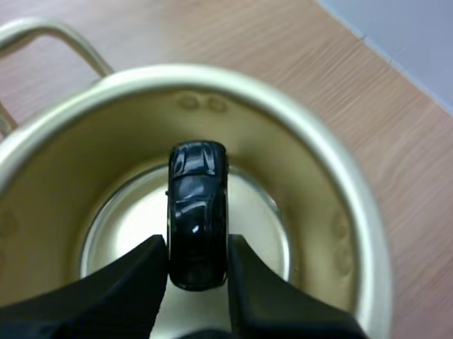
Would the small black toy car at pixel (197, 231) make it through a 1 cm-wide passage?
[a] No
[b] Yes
[a]
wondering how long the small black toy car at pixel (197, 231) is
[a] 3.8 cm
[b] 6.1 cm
[b]
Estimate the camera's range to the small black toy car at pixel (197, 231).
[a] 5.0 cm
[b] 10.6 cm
[b]
